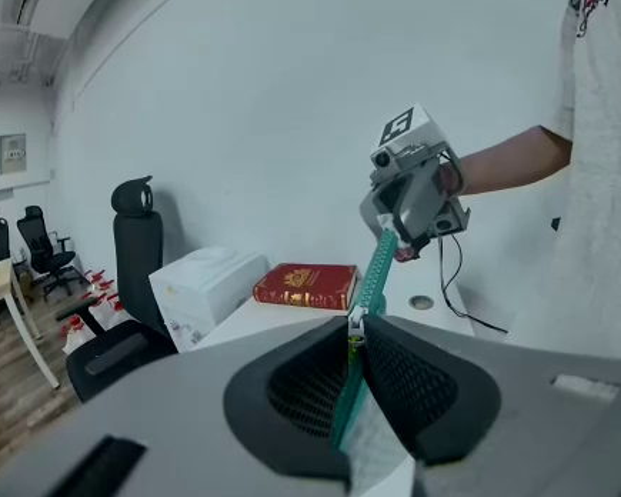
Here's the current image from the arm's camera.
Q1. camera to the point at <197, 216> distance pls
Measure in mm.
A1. About 938mm.

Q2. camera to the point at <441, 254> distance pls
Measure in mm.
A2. About 578mm.

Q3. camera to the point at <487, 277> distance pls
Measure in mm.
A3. About 548mm.

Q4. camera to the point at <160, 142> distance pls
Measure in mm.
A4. About 912mm.

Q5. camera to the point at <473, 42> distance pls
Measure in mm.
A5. About 320mm.

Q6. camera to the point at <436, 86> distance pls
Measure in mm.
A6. About 419mm.

